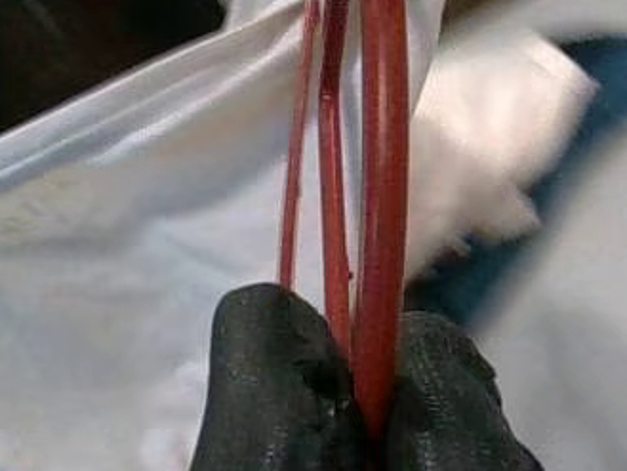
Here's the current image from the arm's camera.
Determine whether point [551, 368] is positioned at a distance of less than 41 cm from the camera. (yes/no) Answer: yes
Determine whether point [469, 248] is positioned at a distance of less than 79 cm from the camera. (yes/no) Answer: yes
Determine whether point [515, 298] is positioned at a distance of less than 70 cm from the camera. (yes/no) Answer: yes
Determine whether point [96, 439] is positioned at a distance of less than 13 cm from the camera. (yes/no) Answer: no
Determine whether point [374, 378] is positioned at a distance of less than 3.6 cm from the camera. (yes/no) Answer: no
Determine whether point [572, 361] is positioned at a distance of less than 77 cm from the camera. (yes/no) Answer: yes
